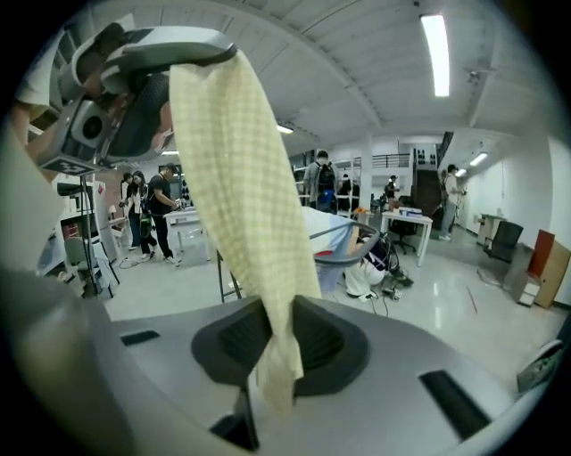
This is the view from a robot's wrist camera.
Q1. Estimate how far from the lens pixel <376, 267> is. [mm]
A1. 1165 millimetres

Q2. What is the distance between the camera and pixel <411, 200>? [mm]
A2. 2226 millimetres

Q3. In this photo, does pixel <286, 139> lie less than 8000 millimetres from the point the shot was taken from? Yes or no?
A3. yes

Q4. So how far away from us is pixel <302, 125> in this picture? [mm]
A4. 3006 millimetres

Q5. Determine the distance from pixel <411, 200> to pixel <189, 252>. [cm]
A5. 467.2 centimetres

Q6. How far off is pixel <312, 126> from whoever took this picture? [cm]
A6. 302.9 centimetres

